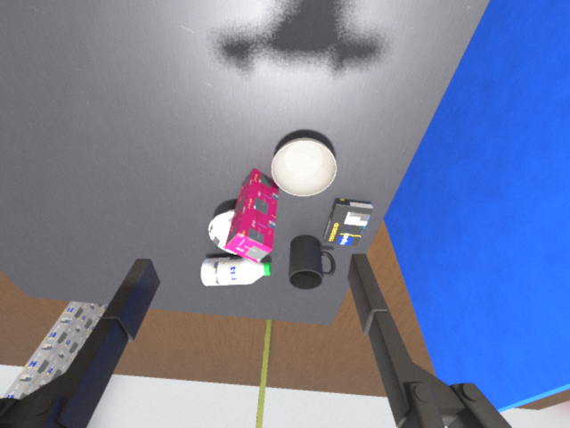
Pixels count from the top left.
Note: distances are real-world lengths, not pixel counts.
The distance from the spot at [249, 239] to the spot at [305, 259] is 204 mm.
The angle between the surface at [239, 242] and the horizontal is 0°.
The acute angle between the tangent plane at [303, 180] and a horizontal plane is 49°.
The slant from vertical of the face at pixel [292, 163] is 90°.
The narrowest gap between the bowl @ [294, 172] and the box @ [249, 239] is 17 mm.
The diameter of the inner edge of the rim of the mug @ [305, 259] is 67 mm.
